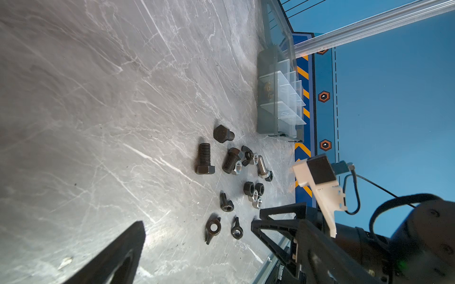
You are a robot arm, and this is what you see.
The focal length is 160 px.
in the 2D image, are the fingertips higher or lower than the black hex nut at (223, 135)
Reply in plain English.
In the 2D image, the fingertips appear lower than the black hex nut at (223, 135).
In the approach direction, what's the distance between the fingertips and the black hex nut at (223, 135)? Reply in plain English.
Around 160 millimeters forward.
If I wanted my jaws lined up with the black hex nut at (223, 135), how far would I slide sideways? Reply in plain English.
Maybe 2 millimeters right.
